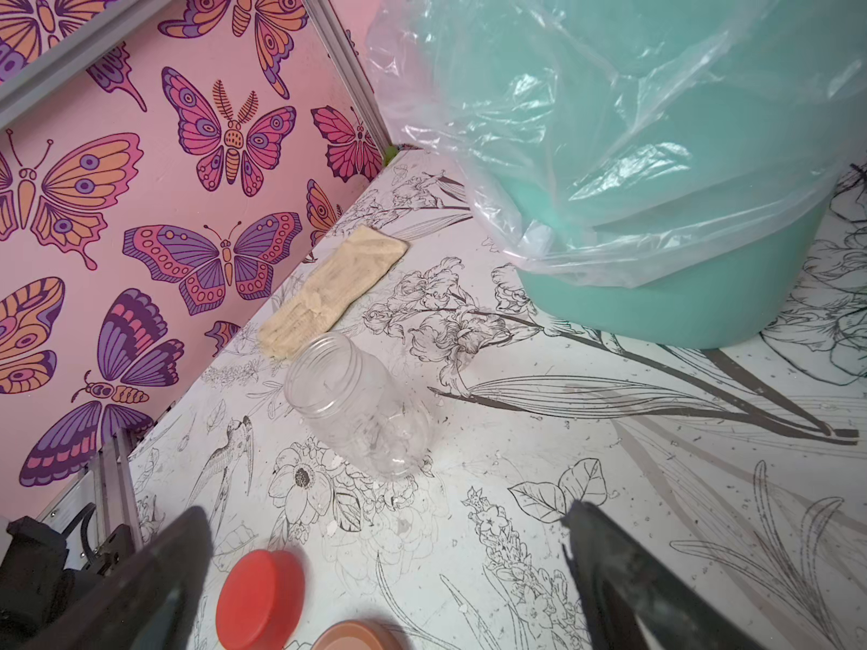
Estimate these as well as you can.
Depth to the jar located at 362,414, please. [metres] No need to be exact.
0.26

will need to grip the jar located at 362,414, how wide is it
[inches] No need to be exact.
3

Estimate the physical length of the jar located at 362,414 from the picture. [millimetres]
134

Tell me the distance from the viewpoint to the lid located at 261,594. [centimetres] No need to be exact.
29

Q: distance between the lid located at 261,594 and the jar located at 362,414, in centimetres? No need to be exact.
17

